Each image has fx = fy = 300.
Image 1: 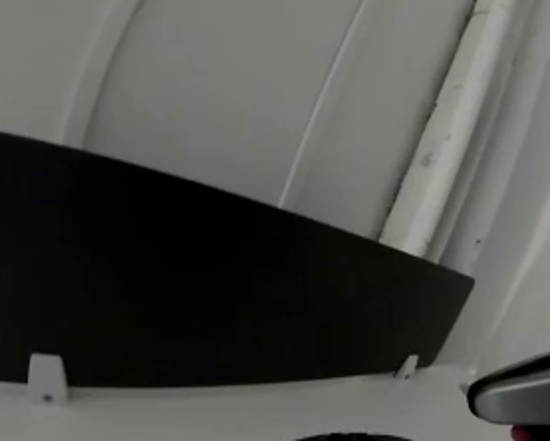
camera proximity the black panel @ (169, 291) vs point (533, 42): black panel @ (169, 291)
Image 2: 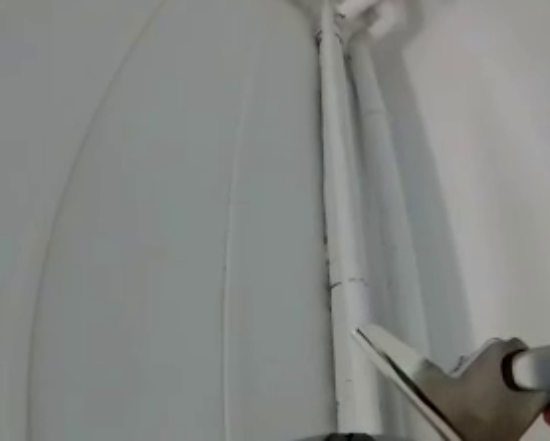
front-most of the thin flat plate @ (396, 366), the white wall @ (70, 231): thin flat plate
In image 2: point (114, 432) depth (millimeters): 326
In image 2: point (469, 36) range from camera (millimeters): 1154
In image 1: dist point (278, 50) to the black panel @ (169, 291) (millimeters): 352
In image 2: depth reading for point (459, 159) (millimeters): 983
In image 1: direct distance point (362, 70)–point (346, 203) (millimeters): 232
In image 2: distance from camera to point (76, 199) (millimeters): 441
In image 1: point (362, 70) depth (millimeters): 490
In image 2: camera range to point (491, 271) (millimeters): 754
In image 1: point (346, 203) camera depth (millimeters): 544
